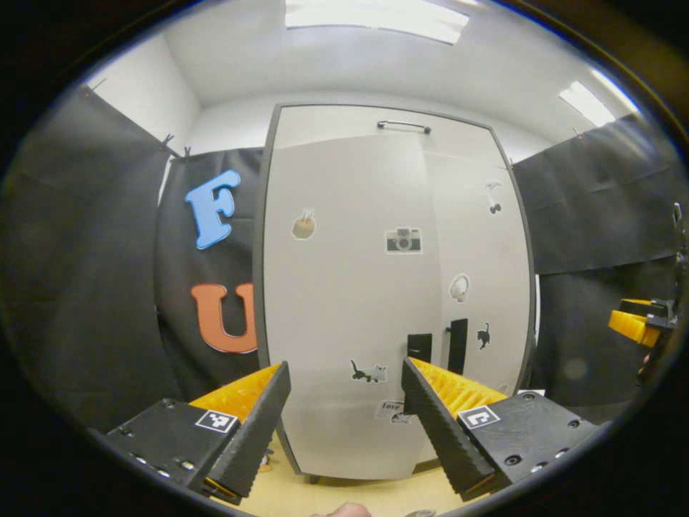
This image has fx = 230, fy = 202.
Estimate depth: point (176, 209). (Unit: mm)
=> I'd say 820 mm.
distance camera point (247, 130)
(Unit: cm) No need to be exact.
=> 104 cm from the camera.
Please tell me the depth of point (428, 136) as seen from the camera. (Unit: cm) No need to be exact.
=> 44 cm.
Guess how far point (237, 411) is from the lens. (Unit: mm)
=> Roughly 72 mm.
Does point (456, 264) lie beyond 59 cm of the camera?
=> No.
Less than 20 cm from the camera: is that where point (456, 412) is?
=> Yes.
